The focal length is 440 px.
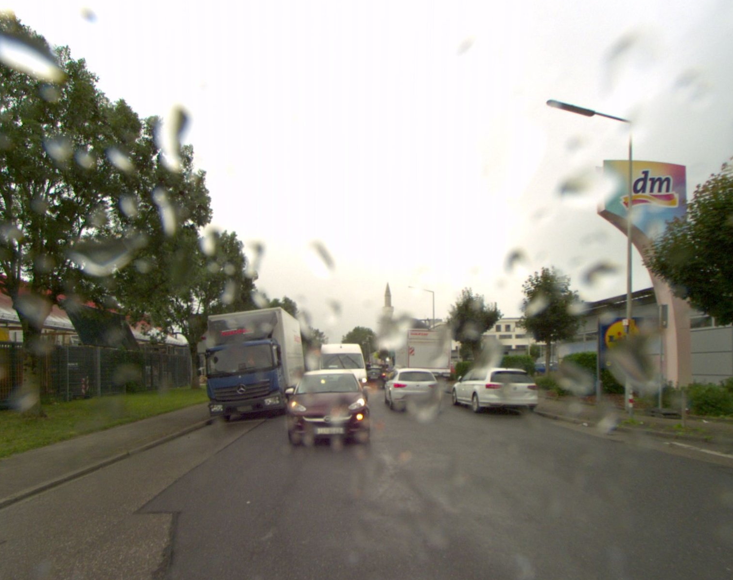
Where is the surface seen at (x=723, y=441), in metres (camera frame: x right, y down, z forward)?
(6.74, 2.91, 8.57)

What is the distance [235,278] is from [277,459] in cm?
1928

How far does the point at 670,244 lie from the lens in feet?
45.4

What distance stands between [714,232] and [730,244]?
520mm

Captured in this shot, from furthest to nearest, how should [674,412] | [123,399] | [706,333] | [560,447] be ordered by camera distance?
[706,333] → [123,399] → [674,412] → [560,447]

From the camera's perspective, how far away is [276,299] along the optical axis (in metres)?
47.9

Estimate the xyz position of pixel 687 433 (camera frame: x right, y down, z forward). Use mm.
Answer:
(6739, 3073, 9484)

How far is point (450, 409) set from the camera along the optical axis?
15.8 meters

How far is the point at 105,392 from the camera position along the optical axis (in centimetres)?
2028

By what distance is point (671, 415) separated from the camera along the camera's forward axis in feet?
37.8

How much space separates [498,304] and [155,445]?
30069 millimetres

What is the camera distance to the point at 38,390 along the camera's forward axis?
11856 mm

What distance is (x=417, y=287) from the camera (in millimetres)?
42631

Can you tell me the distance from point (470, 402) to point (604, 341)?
532cm

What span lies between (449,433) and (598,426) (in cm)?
398

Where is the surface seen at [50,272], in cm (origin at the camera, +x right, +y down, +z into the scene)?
(-1078, -57, 1460)

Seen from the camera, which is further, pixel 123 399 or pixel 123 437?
pixel 123 399

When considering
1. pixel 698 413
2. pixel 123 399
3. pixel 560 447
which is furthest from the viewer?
pixel 123 399

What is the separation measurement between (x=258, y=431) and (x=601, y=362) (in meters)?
12.1

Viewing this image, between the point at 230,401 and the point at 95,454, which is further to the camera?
the point at 230,401

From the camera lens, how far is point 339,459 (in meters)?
7.67

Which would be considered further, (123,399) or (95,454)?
(123,399)

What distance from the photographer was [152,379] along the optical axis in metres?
25.8
